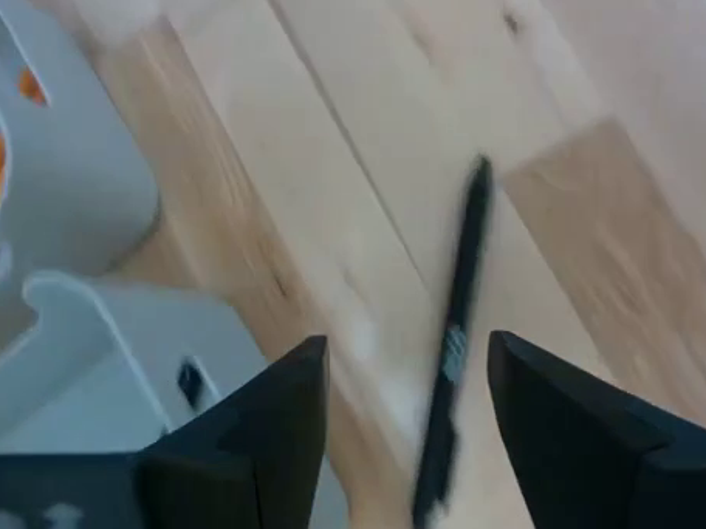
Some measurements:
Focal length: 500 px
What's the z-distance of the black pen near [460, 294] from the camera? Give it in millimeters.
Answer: The z-distance from the camera to the black pen near [460, 294] is 187 mm.
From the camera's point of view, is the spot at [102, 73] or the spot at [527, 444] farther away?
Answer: Comparing the spot at [527, 444] with the spot at [102, 73], the object at greater depth is the spot at [102, 73].
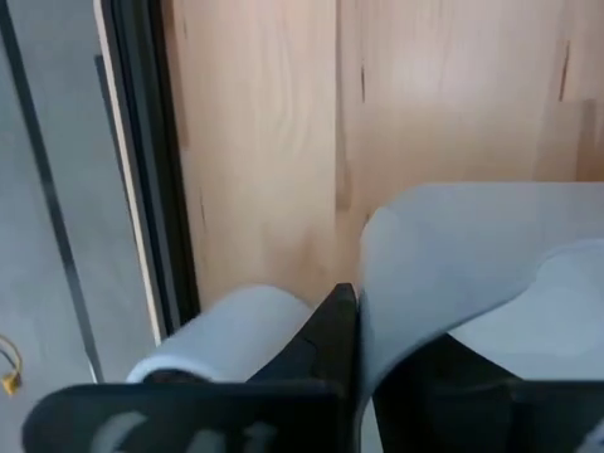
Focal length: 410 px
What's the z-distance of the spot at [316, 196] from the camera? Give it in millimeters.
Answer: The z-distance from the camera to the spot at [316, 196] is 205 mm.
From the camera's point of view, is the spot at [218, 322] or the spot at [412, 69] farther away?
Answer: Comparing the spot at [412, 69] with the spot at [218, 322], the object at greater depth is the spot at [218, 322].
